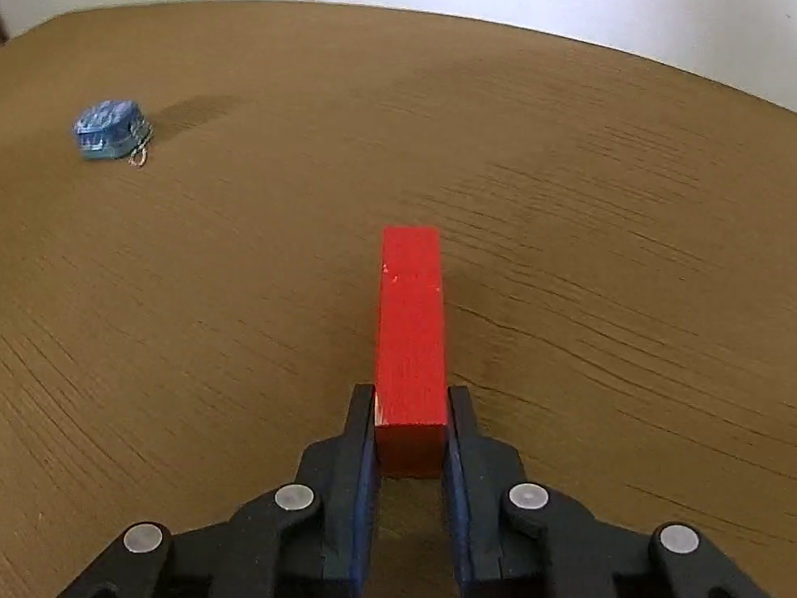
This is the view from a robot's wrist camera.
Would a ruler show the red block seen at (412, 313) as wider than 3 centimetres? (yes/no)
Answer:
No
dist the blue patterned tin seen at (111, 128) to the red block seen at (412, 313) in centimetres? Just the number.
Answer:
20.1
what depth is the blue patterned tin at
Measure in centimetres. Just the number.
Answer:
21.7
